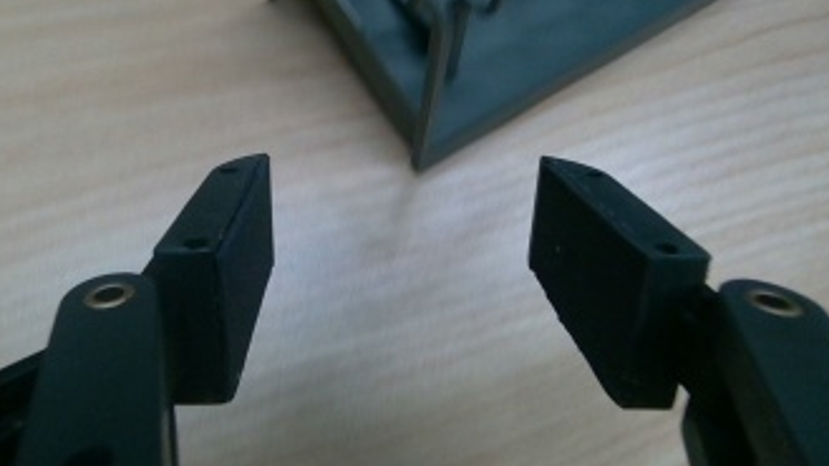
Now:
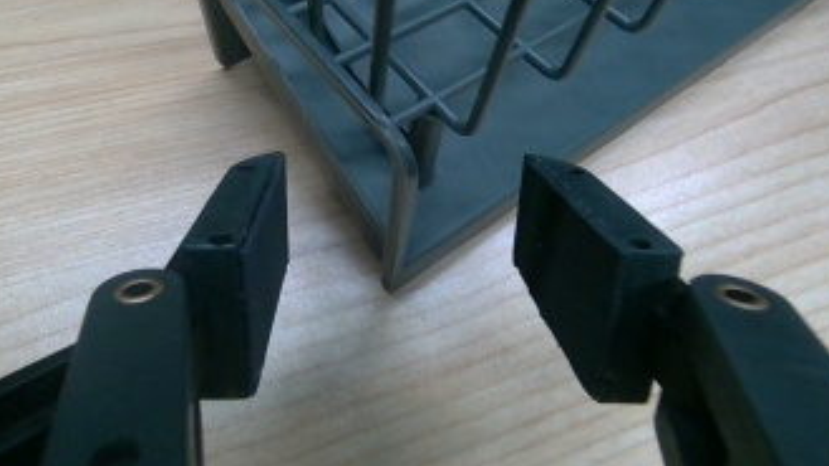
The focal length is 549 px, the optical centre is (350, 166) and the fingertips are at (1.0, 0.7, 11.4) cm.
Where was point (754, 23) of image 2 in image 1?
out of view
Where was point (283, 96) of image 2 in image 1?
[327, 9]
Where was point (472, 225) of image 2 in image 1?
[493, 116]
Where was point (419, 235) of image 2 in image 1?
[446, 120]
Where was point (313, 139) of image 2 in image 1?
[351, 50]
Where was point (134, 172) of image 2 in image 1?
[190, 80]
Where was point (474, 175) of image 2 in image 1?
[493, 75]
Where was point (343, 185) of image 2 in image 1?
[380, 79]
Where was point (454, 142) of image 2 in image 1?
[475, 43]
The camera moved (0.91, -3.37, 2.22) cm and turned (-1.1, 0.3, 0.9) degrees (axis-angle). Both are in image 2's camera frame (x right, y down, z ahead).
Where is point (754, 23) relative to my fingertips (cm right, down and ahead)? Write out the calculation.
In image 1: out of view, so can't triangulate
Estimated depth ≈ 17.9 cm
Right of the camera = (x - centre x) · depth / focal length = (754 - 350) · 17.9 / 549 = 13.2 cm
Down from the camera = (y - centre y) · depth / focal length = (23 - 166) · 17.9 / 549 = -4.7 cm
From the fingertips = (right, down, depth) - fingertips = (13.2, -4.7, 17.9) - (1.0, 0.7, 11.4) = (12.2, -5.4, 6.5) cm
Between the fingers? no
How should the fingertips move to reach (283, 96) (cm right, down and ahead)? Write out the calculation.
In image 1: (327, 9)
Lens distortion: small
Corrected for the turn = (327, 9) rotated by (1.1, -0.3, -0.9) degrees = (321, -2)
Parallax in y = -2 - 96 = -98 px
Pixels from centre = -2 - 166 = -168 px
Depth = (focal length · move down - pixels from centre · move ahead) / parallax = (549 · (-3.37) - (-168) · 2.22) / (-98) = (-1850.13 - (-372.96)) / (-98) = -1477.17 / (-98) = 15.1 cm
Right of the camera = (x - centre x) · depth / focal length = (283 - 350) · 15.1 / 549 = -1.8 cm
Down from the camera = (y - centre y) · depth / focal length = (96 - 166) · 15.1 / 549 = -1.9 cm
From the fingertips = (right, down, depth) - fingertips = (-1.8, -1.9, 15.1) - (1.0, 0.7, 11.4) = (-2.8, -2.6, 3.7) cm
Between the fingers? no
